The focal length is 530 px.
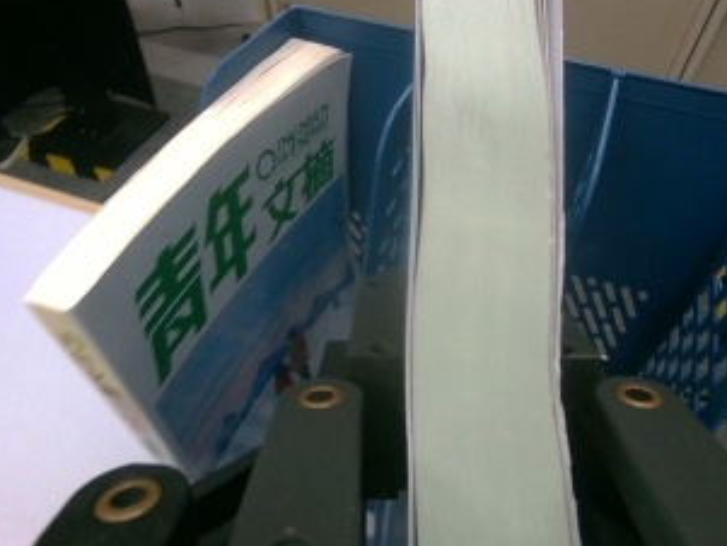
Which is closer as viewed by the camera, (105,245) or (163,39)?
(105,245)

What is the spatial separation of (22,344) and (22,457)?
0.106 meters

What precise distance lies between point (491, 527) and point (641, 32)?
5.051ft

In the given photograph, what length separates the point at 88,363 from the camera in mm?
192

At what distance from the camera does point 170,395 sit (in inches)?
9.22

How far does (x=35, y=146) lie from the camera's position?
5.375 ft

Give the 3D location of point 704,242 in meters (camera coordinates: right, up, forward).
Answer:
(0.186, 0.017, 0.272)

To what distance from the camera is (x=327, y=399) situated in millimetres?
74

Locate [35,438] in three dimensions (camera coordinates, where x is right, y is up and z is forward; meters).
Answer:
(-0.250, -0.127, 0.418)

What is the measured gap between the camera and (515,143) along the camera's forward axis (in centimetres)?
7.9

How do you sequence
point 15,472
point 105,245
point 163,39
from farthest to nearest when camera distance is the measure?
1. point 163,39
2. point 15,472
3. point 105,245

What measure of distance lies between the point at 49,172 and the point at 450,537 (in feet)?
6.043

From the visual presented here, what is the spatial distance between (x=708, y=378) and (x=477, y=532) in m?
0.221

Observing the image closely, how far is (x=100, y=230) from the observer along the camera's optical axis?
184mm

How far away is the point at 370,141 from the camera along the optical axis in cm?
30.9

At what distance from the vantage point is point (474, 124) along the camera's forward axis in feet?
0.267

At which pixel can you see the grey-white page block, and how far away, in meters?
(489, 286), 0.076 meters

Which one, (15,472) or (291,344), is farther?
(15,472)
